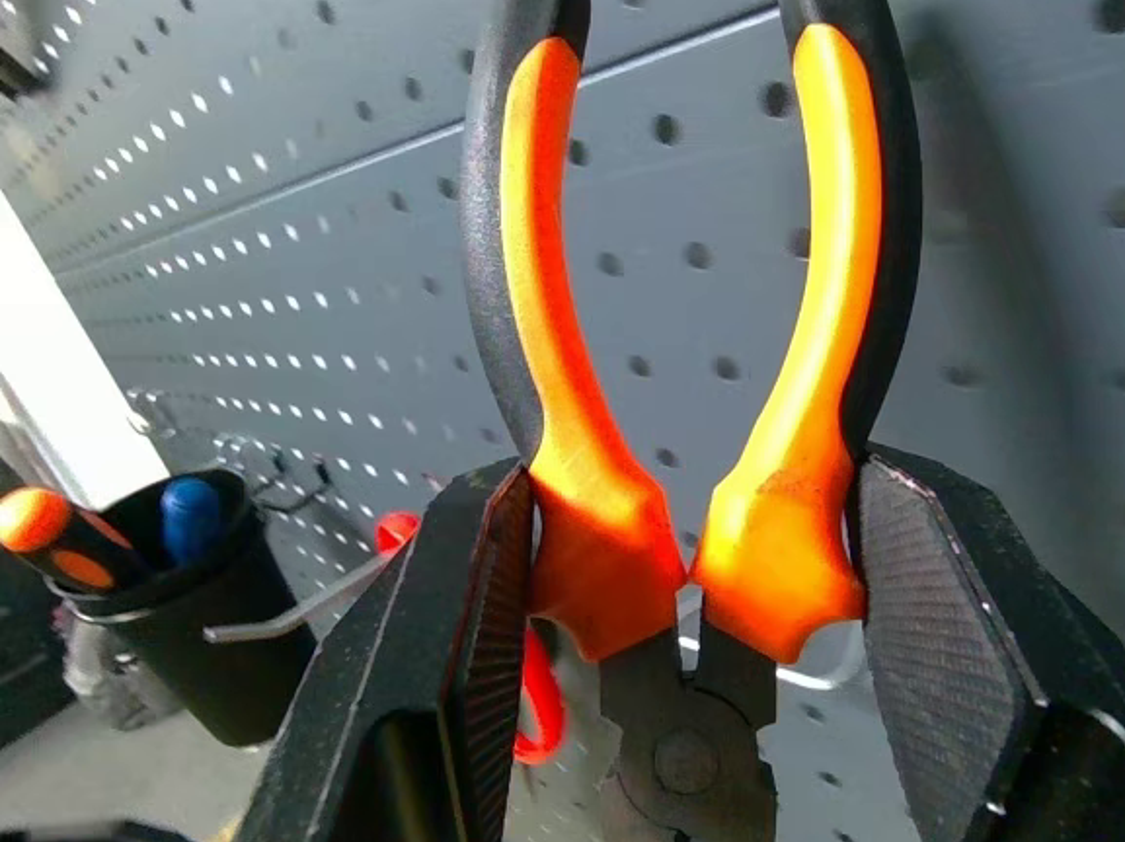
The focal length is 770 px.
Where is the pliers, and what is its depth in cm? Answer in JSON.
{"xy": [687, 780], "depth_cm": 9.1}
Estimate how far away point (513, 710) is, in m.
0.081
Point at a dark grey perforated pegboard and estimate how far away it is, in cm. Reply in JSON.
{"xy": [231, 174], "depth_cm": 27.0}
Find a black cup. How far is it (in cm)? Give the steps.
Location: (223, 585)
Edges: (150, 666), (263, 537)
Apparent size = √((263 − 150)² + (666 − 537)²) = 171 px
Actual size ≈ 6.9 cm
Distance from the camera = focal length × actual size / apparent size = 770 × 6.9 / 171 = 31.1 cm
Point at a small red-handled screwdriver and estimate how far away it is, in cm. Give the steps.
Location: (59, 536)
Edges: (51, 576), (87, 511)
Apparent size = √((87 − 51)² + (576 − 511)²) = 74 px
Actual size ≈ 2.7 cm
Distance from the camera = focal length × actual size / apparent size = 770 × 2.7 / 74 = 28.1 cm
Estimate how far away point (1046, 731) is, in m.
0.060
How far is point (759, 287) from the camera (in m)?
0.145
